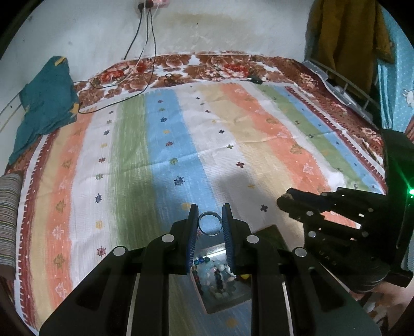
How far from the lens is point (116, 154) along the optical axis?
361 millimetres

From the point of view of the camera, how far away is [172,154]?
1.228 ft

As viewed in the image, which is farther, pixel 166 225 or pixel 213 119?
pixel 213 119

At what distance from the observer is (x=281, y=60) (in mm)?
842

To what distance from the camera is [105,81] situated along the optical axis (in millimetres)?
609

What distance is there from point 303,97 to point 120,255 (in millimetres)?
959

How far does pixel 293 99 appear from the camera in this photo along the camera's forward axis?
0.65 meters

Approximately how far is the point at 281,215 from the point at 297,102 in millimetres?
622

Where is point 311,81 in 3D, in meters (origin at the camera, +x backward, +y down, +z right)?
(-0.806, -0.613, 0.700)

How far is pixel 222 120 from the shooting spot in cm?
46.8

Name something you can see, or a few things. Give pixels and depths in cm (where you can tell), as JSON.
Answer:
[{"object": "wall socket", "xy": [153, 3]}, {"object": "jewelry box", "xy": [220, 291], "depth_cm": 19.8}, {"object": "silver ring", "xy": [210, 223]}, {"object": "floral blanket", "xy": [180, 69], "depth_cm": 68.9}]

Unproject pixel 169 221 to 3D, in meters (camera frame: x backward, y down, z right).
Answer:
(-0.275, 0.094, -0.074)

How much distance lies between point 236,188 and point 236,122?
0.751 ft

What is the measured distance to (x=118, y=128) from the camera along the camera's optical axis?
42.1 centimetres

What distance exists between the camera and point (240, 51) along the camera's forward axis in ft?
2.68

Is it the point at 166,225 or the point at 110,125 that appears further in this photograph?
the point at 110,125

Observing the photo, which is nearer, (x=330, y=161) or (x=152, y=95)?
(x=330, y=161)

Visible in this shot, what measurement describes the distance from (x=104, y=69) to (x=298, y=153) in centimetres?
102.5
